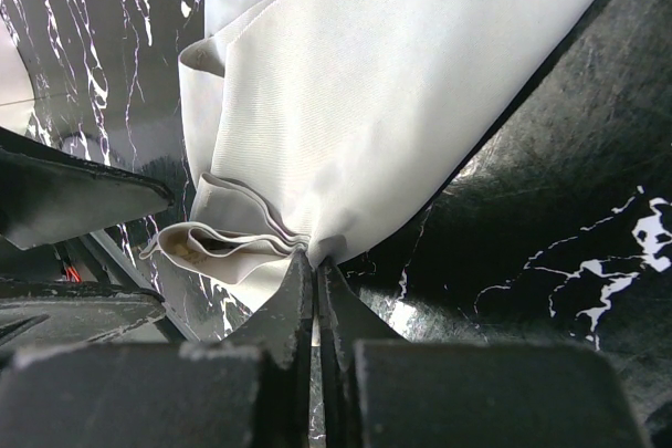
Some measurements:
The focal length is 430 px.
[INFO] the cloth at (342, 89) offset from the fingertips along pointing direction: 1.3cm.
